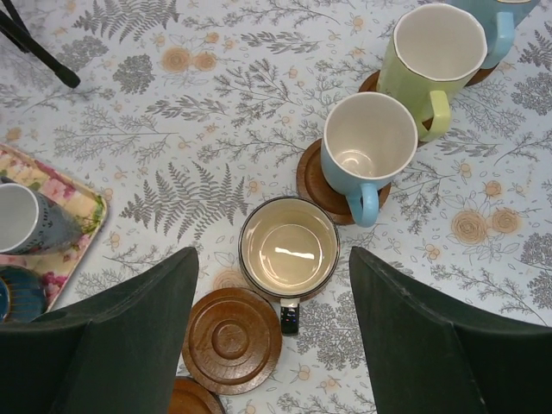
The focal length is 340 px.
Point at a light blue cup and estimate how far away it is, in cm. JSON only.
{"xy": [371, 133], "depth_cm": 34.9}
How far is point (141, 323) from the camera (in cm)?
8.8
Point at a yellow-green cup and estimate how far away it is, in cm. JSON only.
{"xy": [435, 52], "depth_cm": 33.3}
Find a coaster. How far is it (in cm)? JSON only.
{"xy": [233, 342], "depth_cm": 36.3}
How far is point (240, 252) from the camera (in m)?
0.298
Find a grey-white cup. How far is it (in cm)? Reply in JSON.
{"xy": [37, 226], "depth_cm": 32.0}
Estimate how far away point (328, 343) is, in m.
0.363
